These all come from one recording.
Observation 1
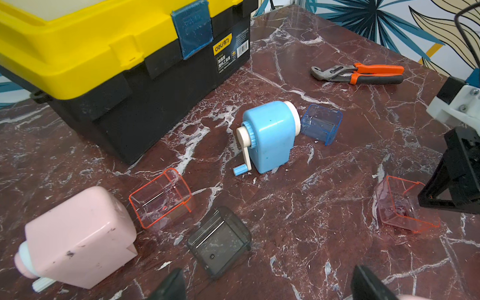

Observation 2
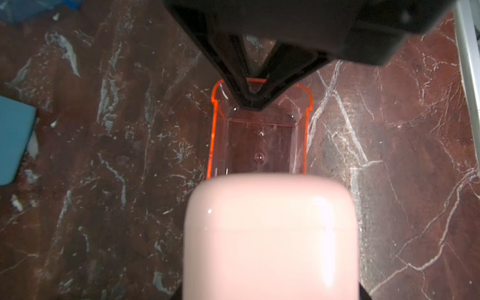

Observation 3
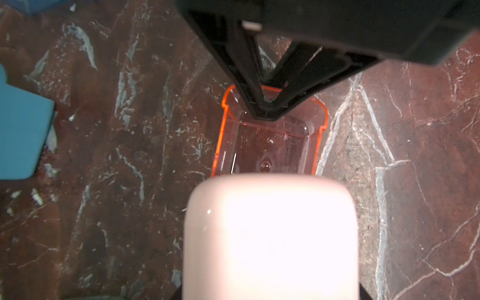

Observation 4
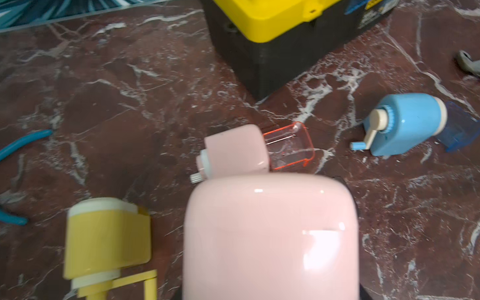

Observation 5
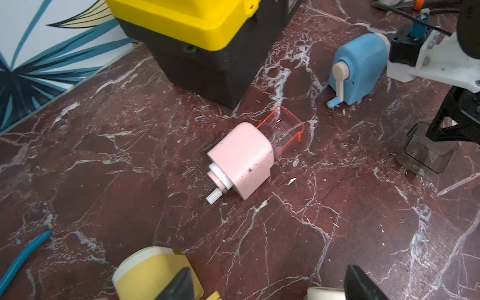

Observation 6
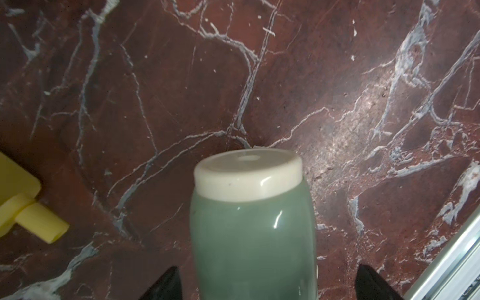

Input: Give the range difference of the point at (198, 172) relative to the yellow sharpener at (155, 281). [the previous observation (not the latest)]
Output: My estimate is 5.0in.
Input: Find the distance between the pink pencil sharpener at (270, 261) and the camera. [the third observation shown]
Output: Close to 2.4in.
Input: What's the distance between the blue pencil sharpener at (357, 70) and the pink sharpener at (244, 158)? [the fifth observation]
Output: I'd say 7.7in.
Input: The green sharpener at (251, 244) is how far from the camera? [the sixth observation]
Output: Roughly 3.2in.
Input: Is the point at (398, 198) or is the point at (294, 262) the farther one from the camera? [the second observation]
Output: Farther: the point at (398, 198)
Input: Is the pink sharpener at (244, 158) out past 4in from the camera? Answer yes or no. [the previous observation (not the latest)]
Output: yes
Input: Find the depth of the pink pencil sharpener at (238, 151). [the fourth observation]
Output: Looks like 9.6in.
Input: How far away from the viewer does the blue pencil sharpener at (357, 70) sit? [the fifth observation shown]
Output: Depth: 11.3in.
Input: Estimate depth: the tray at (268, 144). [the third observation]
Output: The camera is 5.7in from the tray at (268, 144).
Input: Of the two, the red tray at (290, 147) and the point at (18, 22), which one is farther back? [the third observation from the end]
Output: The more distant is the point at (18, 22).
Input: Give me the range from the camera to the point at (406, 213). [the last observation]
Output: Roughly 6.5in from the viewpoint.
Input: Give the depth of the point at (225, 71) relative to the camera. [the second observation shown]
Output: The depth is 4.2in.
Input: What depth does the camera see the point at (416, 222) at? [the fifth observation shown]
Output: Estimated at 10.3in.
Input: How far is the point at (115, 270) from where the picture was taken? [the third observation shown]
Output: Roughly 5.9in.
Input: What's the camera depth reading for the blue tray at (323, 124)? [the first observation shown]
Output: About 14.7in from the camera.
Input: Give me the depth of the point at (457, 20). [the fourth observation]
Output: Its depth is about 15.5in.
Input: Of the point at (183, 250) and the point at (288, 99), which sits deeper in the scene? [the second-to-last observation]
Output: The point at (288, 99), I'd say.
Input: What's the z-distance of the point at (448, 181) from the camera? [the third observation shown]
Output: It's 5.0in away.
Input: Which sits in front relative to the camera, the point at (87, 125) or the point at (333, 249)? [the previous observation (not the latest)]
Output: That's the point at (333, 249).
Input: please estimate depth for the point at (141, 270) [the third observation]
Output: Roughly 5.8in from the viewpoint.
